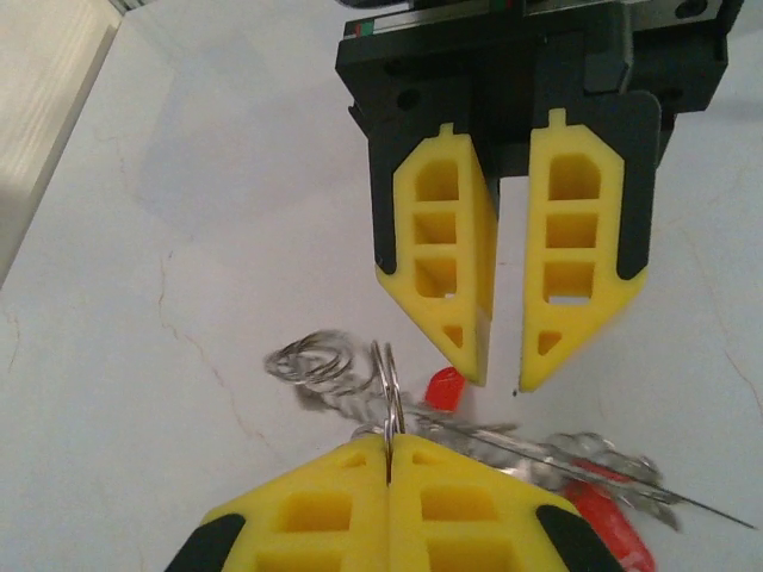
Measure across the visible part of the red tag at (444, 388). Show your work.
True size ≈ 1.9 cm
Endpoints: (429, 383), (460, 394)
Size in pixels = sqrt((460 - 429)^2 + (394 - 383)^2) = 33 px
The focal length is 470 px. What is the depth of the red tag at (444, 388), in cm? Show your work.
Depth = focal length * true size / size in pixels = 470 * 1.9 / 33 = 27.1 cm
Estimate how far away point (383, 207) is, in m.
0.12
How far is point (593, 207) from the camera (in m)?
0.10
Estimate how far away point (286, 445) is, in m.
0.29
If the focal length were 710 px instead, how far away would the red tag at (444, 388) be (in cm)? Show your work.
Depth = focal length * true size / size in pixels = 710 * 1.9 / 33 = 40.9 cm
